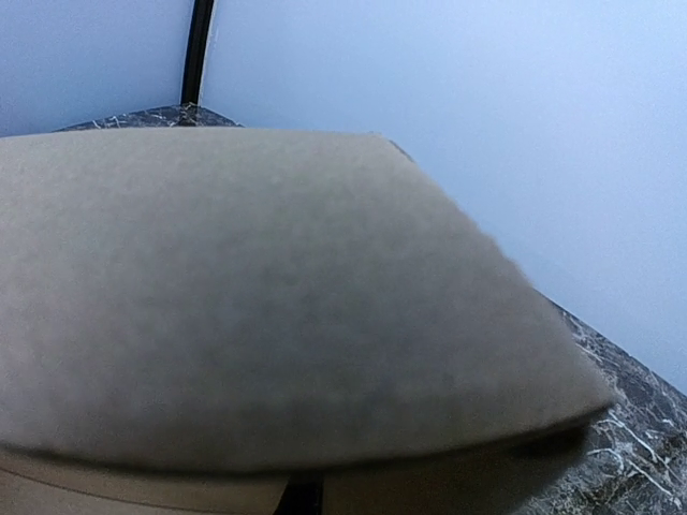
Need depth of the surface at (615,256) from the camera. Give it in m. Digits only. 0.401
Would you say the surface at (287,99) lies more than 1.1 m from where the camera is? No.
Quick check: how far is the surface at (615,256) from the surface at (125,54) (m)? Digits only. 0.886
What's the length of the vector from the surface at (48,92) to the surface at (584,56) (m)? Digits only. 0.817
